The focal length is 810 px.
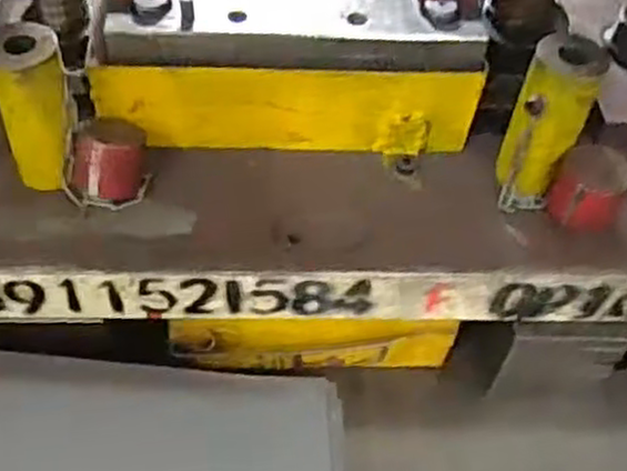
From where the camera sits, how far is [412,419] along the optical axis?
55.9 centimetres

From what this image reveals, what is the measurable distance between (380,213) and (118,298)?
16.6 centimetres

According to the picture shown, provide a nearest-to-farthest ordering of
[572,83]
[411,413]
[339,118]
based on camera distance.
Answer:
[572,83] < [339,118] < [411,413]

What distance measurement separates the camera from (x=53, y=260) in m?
0.451

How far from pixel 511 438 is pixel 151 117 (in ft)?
1.053

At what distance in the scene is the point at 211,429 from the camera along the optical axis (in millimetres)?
533

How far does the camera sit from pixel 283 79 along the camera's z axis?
487 mm

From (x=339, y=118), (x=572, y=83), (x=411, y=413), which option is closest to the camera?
(x=572, y=83)

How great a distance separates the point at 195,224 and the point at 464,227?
161mm

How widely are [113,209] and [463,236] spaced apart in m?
0.209

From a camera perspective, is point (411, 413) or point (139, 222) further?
point (411, 413)

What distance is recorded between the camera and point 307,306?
488 mm

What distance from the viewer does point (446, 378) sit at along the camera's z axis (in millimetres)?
578

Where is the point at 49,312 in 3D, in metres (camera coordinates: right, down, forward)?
(-0.159, 0.047, 0.478)

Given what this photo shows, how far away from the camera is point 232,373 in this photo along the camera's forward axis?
53.8cm

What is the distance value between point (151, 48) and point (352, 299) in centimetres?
18.8

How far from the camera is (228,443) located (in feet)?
1.748

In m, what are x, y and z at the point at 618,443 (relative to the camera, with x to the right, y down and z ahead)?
(0.206, 0.141, 0.554)

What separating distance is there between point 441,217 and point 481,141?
7.0 centimetres

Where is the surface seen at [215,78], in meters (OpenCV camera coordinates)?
(-0.059, -0.094, 0.482)

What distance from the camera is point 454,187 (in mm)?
512

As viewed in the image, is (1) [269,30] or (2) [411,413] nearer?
(1) [269,30]

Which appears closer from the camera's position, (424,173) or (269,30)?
(269,30)
